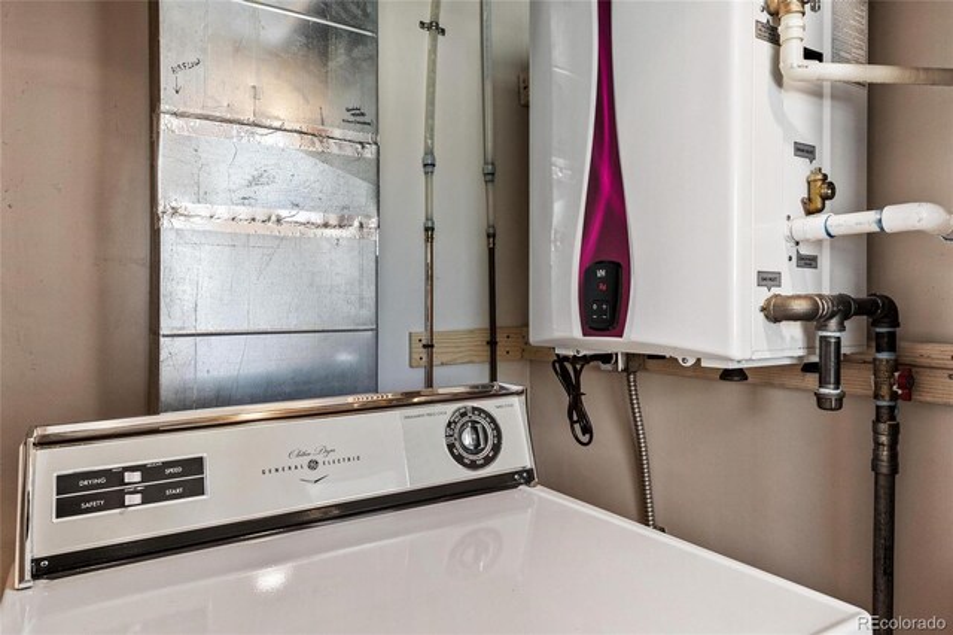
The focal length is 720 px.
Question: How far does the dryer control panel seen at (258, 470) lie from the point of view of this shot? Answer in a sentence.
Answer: It's roughly 0.89 meters from the lens.

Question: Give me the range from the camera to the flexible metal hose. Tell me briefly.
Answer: About 1.21 meters.

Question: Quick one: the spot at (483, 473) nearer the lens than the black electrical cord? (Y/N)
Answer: Y

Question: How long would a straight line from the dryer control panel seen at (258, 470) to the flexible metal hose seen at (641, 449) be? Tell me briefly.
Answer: Roughly 0.64 meters in a straight line.

